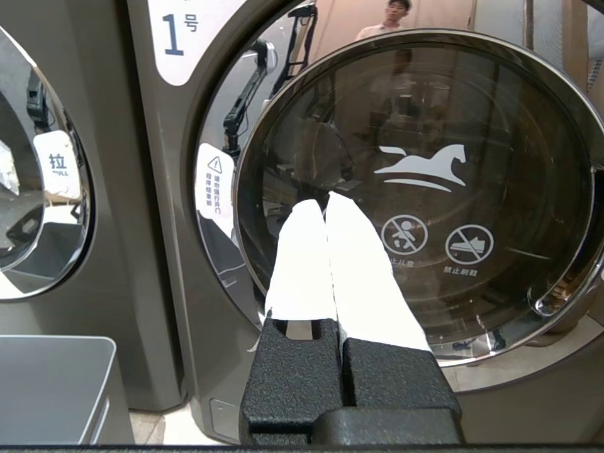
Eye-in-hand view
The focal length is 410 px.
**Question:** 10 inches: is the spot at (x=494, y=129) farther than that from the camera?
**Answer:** Yes

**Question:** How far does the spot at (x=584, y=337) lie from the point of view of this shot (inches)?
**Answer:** 20.2 inches

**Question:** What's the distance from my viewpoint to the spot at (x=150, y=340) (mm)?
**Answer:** 753 millimeters

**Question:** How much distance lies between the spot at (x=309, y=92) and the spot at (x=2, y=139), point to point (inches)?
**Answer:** 18.0 inches

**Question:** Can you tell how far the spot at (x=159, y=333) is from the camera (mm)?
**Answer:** 751 millimeters

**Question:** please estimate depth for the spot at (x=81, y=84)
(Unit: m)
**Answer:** 0.499 meters

